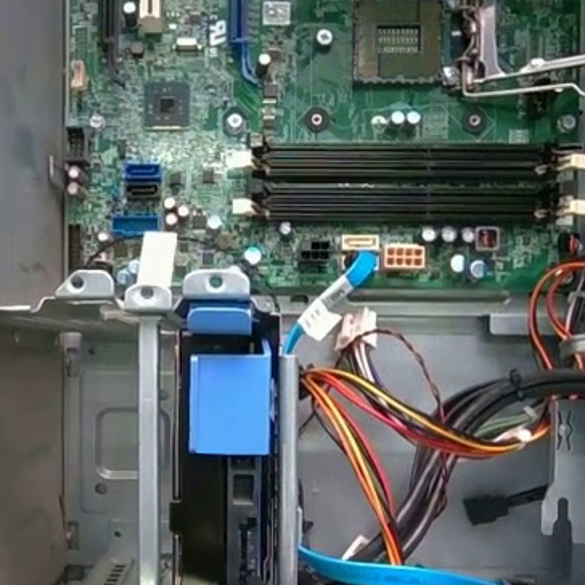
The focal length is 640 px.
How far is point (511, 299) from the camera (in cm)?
31.3
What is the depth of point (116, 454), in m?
0.325
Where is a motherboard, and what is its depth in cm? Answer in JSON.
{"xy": [290, 122], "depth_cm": 30.6}
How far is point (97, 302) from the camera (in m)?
0.176
